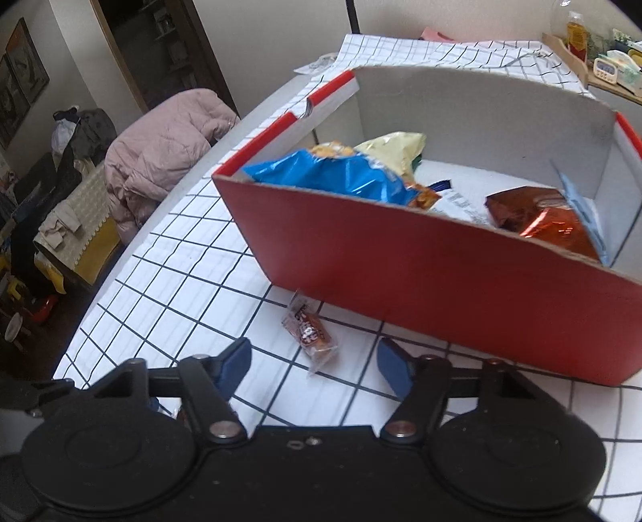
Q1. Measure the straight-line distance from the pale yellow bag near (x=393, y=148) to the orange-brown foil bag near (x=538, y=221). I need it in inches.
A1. 4.9 inches

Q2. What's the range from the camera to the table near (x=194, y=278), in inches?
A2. 10.8 inches

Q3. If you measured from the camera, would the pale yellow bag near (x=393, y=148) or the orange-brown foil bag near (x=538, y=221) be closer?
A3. the orange-brown foil bag

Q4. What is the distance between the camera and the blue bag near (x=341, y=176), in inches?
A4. 5.4 inches

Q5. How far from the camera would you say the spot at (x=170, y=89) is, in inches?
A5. 107.1 inches

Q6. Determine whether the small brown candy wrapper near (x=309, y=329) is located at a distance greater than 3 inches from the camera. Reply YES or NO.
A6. YES

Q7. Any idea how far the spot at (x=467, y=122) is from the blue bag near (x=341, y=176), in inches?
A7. 7.9 inches

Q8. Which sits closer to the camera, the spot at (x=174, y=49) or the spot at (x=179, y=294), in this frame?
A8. the spot at (x=179, y=294)

